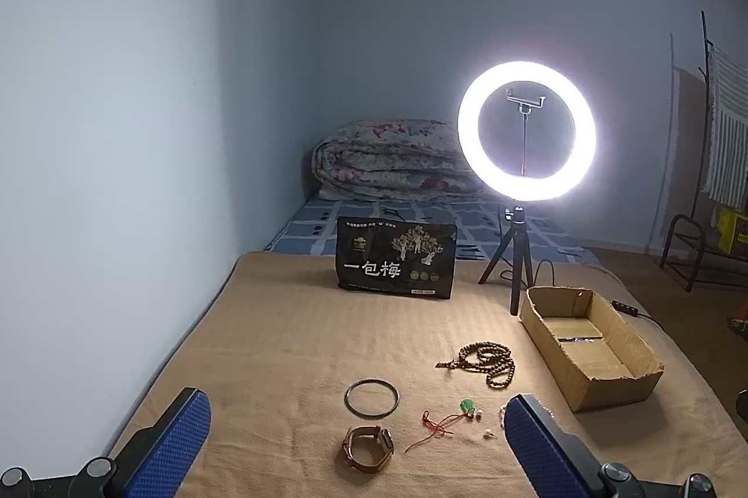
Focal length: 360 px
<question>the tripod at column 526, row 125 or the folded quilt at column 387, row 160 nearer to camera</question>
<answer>The tripod is nearer the lens.</answer>
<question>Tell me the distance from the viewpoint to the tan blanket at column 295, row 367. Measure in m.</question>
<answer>Estimated at 0.519 m.</answer>
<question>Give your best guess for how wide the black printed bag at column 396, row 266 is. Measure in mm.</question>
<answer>144 mm wide.</answer>
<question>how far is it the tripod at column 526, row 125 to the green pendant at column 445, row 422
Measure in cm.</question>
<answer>My estimate is 52.3 cm.</answer>
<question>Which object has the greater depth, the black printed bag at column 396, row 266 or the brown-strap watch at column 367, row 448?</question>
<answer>Looks like the black printed bag.</answer>
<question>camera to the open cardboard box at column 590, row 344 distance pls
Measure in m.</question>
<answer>I'd say 0.531 m.</answer>
